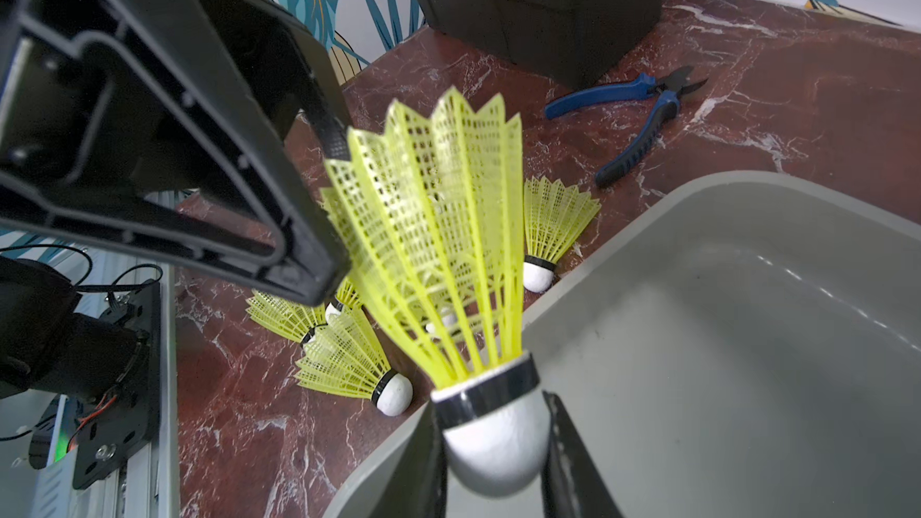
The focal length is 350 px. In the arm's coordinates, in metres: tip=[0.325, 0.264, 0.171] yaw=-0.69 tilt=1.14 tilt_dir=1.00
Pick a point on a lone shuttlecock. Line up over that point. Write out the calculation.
Lone shuttlecock: pixel (553, 227)
Where the gripper would land: (494, 412)
Error right in the image ~ 0.014 m
Error up in the image ~ 0.136 m
Image right, in the arm's axes = (cos(yaw), sin(yaw)) = (cos(-0.69), sin(-0.69)) = (0.771, -0.637)
Image up, in the arm's axes = (-sin(yaw), cos(yaw)) = (0.637, 0.771)
Move = error right * image right + error up * image up = 0.014 * (0.771, -0.637) + 0.136 * (0.637, 0.771) = (0.097, 0.096) m
Target = tip + move = (0.325, 0.264) + (0.097, 0.096) = (0.422, 0.360) m
Distance to move = sqrt(0.097**2 + 0.096**2) = 0.136 m
Already lined up (within 0.02 m)? 0.136 >= 0.02, so no
